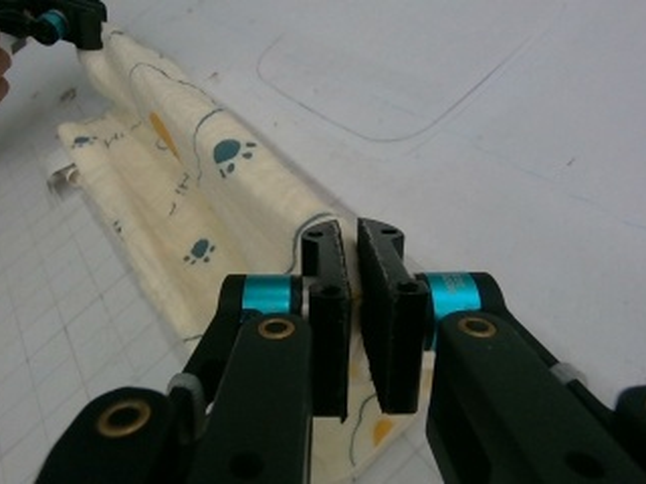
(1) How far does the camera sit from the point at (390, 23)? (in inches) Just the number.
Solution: 10.3
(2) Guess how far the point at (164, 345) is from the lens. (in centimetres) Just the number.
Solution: 19.1
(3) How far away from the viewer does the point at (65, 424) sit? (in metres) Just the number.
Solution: 0.187
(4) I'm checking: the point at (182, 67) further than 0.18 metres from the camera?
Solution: yep
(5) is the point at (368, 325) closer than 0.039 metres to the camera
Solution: nope
